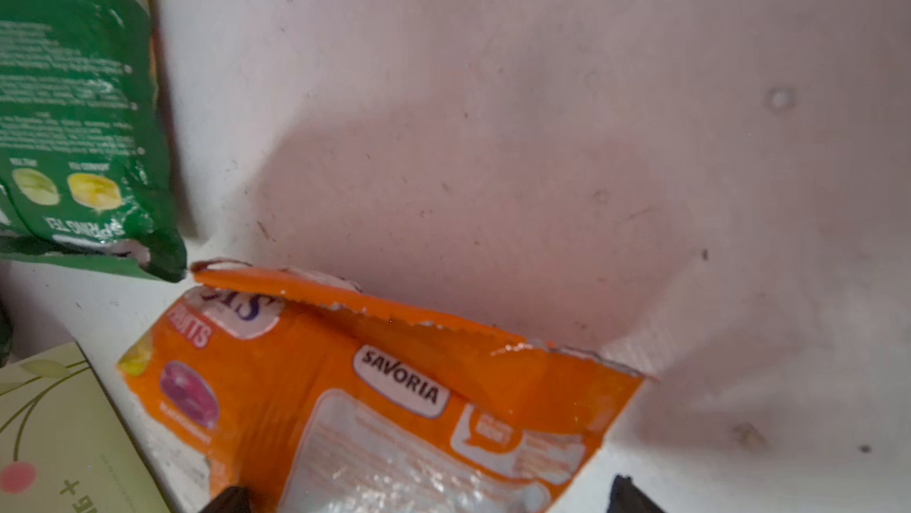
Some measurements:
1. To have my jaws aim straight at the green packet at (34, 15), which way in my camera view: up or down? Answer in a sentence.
Camera frame says up.
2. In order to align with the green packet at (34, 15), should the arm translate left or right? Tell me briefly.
Left, I think.
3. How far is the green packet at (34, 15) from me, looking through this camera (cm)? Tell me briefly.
Looks like 11.1 cm.
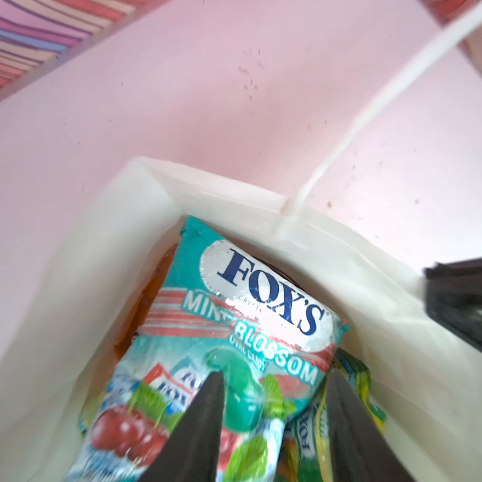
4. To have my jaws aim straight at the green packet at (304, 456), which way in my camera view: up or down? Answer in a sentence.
Camera frame says down.
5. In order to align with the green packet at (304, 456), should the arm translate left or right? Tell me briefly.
Right, I think.
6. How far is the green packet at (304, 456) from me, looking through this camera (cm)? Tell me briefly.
Looks like 15.9 cm.
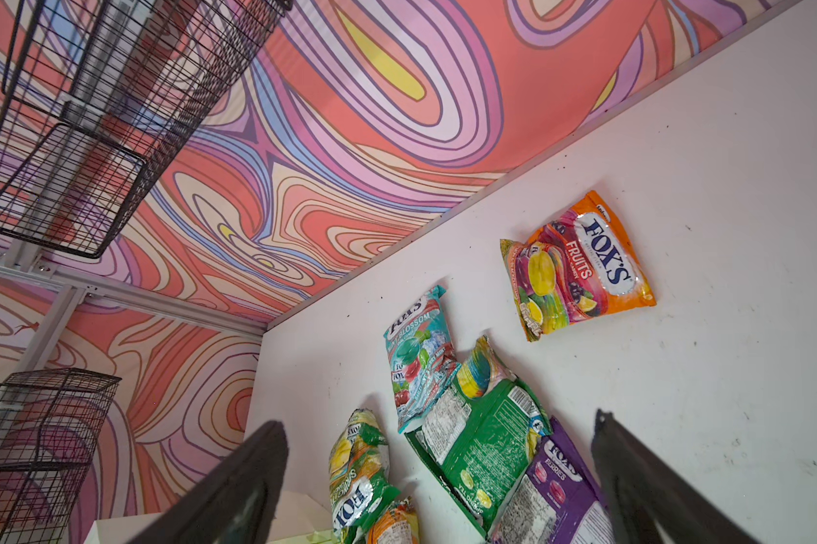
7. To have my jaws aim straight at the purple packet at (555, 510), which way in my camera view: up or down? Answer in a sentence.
Camera frame says down.
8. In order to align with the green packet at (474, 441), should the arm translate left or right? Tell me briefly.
Right, I think.
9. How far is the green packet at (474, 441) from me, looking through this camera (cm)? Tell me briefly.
Looks like 36.1 cm.
